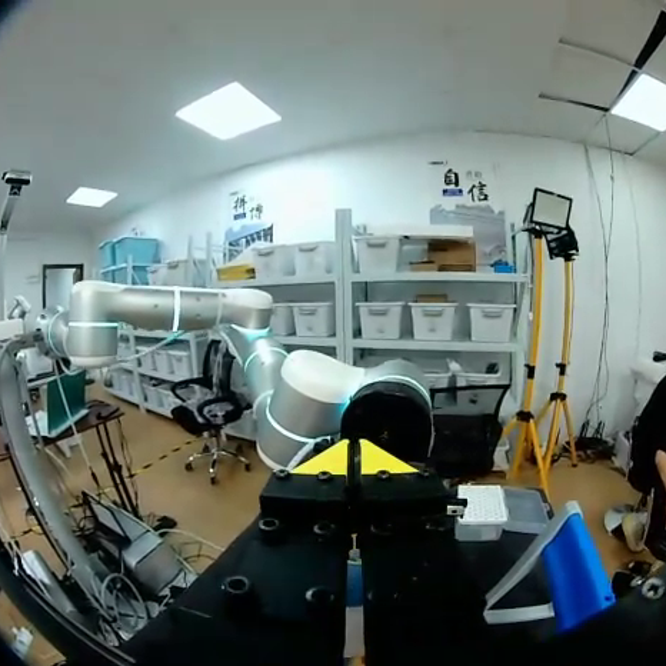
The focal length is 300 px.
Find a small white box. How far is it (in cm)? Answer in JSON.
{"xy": [380, 317], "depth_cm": 184.7}
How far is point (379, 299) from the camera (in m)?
2.288
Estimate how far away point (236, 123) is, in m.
1.757
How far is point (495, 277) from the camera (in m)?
1.600
